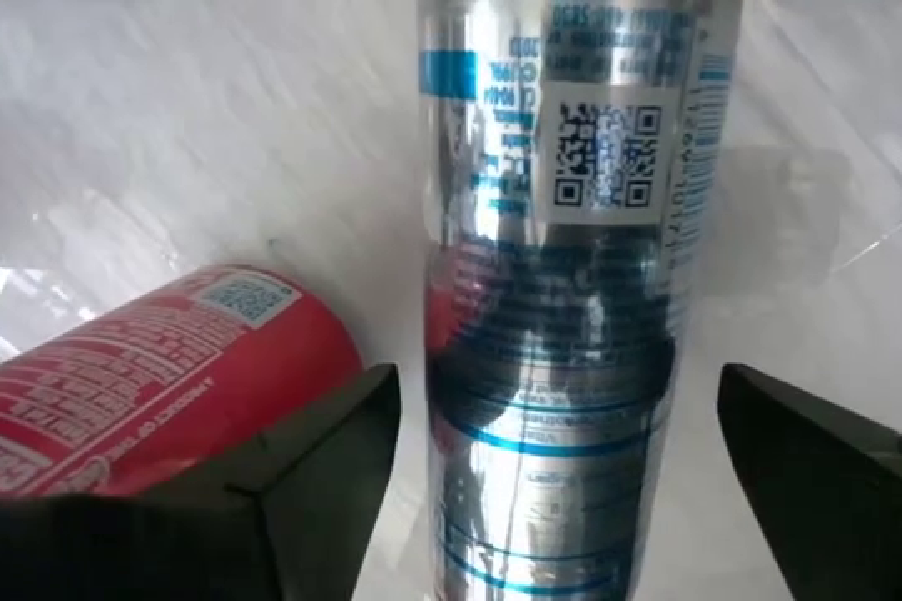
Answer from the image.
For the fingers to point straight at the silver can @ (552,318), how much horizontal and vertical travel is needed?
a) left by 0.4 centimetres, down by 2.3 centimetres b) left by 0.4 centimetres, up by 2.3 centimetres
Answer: b
